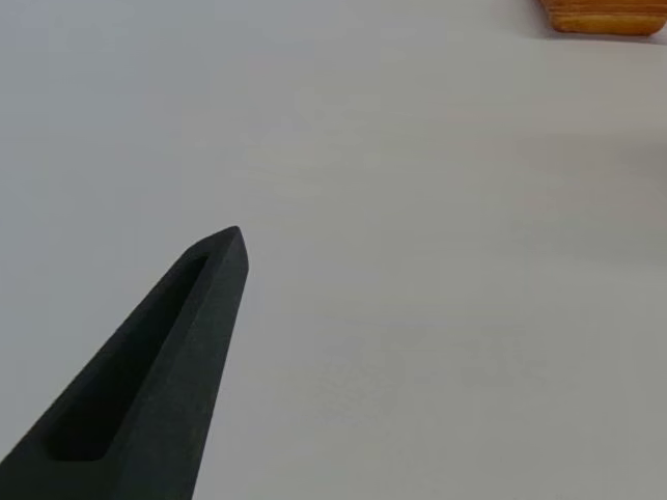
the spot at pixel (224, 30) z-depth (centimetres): 42.6
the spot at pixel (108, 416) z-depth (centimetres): 8.8
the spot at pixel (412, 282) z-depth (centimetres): 24.7
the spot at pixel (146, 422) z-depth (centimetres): 8.2
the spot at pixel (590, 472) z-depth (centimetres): 18.1
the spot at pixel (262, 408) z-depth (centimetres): 20.8
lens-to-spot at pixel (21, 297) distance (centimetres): 25.0
